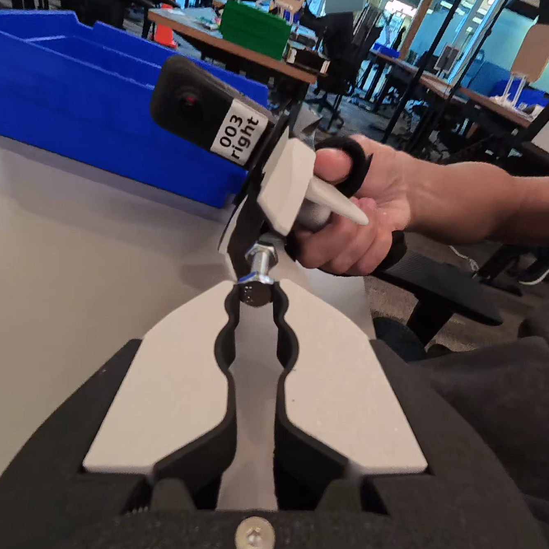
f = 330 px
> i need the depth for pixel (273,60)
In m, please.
Close to 1.53 m.
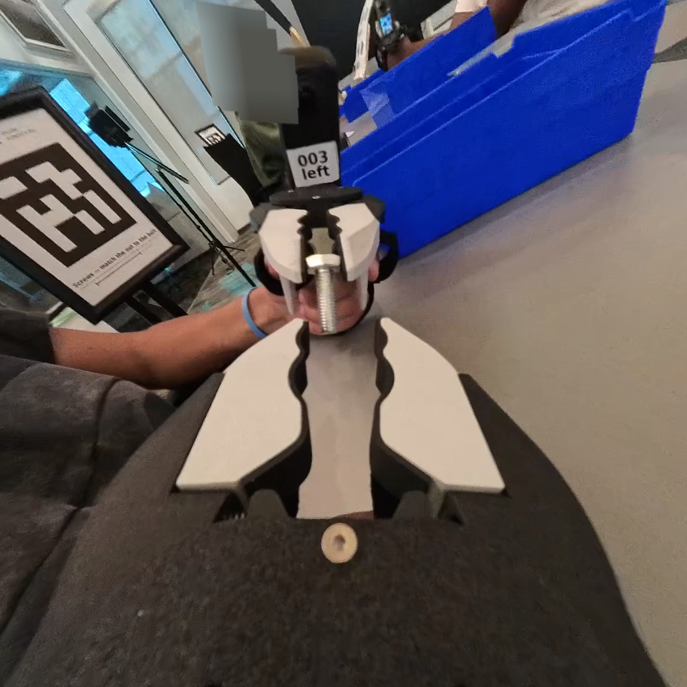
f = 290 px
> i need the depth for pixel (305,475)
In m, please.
Close to 0.08 m.
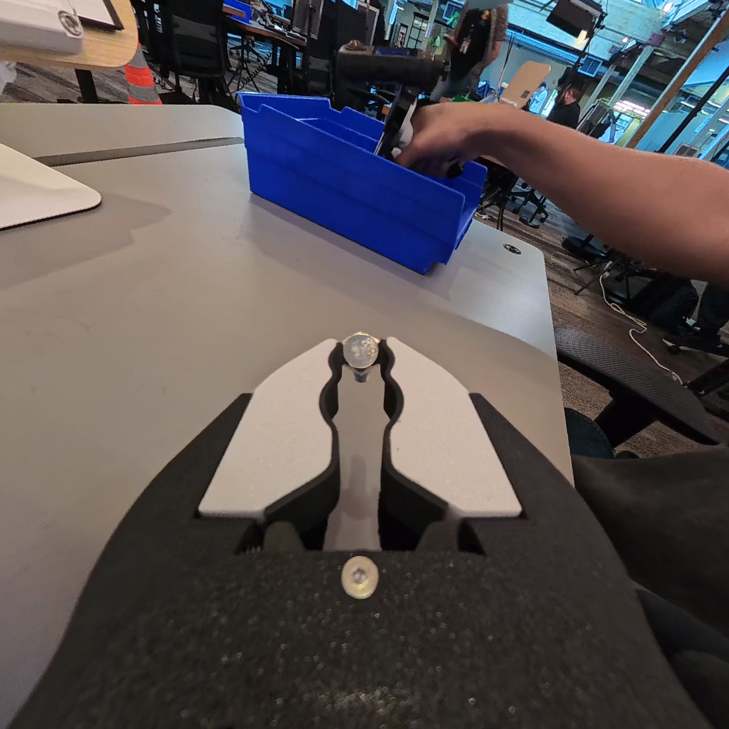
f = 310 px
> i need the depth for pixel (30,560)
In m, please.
Close to 0.12 m.
